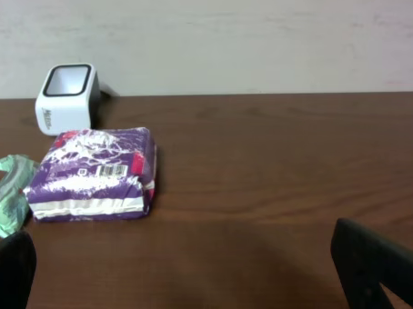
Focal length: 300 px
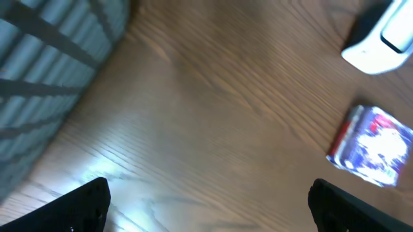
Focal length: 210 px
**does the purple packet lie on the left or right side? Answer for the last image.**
Right.

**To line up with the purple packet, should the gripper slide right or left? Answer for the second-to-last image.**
Left.

